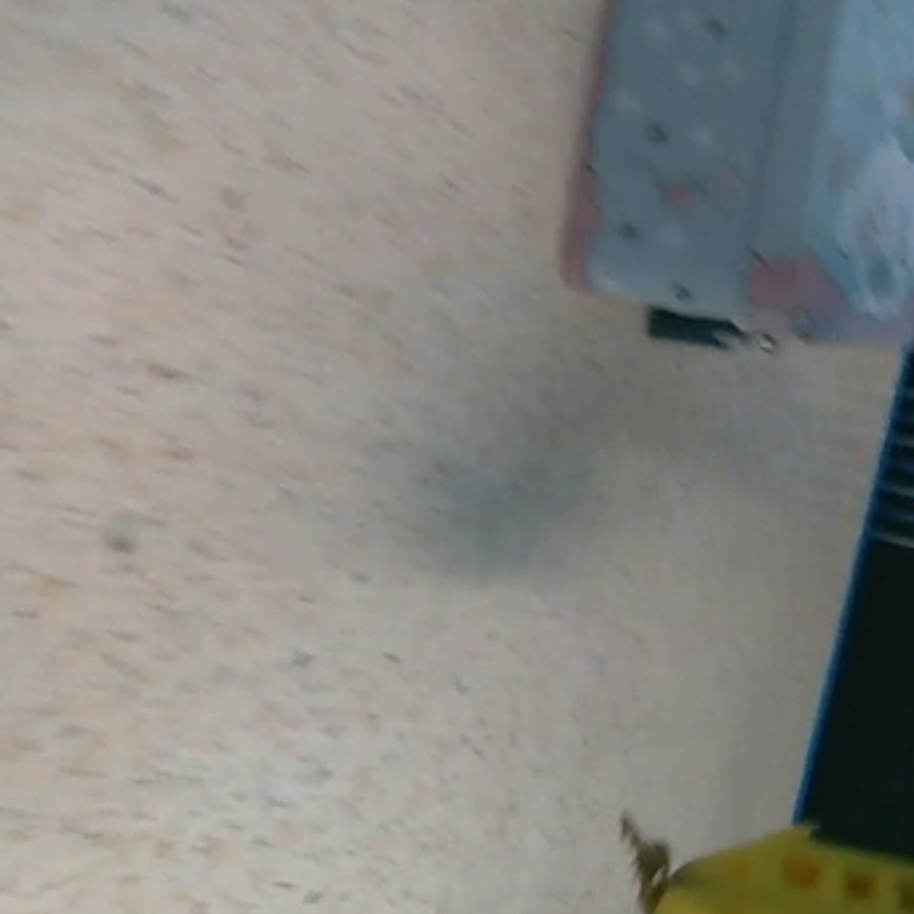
Q1. depth of the tin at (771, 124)
(in centimetres)
A1. around 28.8 centimeters

Q2. So is the tin left of the fingers, or right of them?
A2. right

